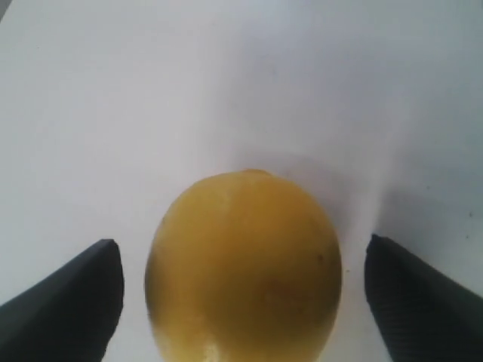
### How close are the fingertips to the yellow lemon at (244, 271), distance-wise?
23mm

